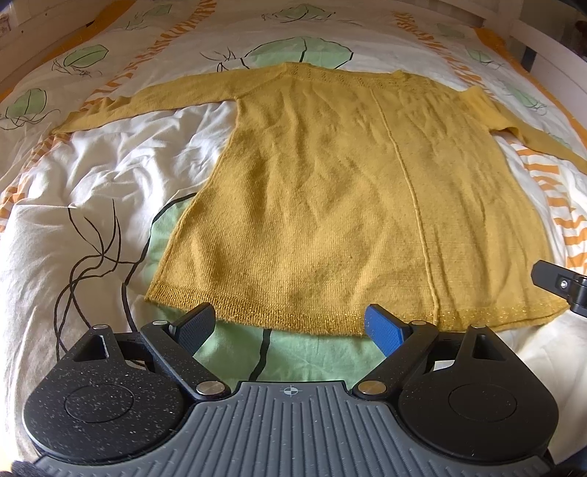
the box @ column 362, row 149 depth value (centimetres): Not visible
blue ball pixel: No blue ball in view
sweater pixel: column 330, row 191
bed (x, y): column 92, row 176
